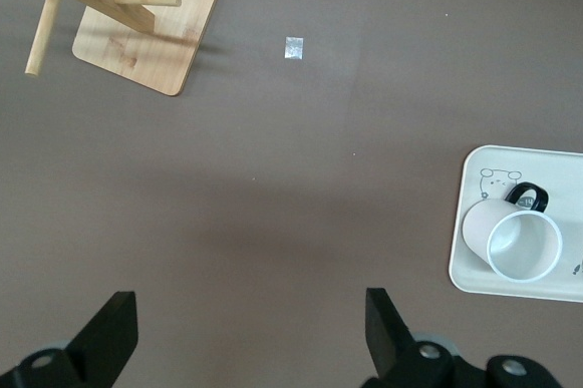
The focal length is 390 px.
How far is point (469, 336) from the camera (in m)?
0.583
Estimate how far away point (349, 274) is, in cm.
57.5
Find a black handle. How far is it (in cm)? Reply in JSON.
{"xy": [521, 187], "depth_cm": 53.5}
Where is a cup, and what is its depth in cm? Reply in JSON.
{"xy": [517, 240], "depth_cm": 56.1}
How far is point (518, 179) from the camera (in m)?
0.559
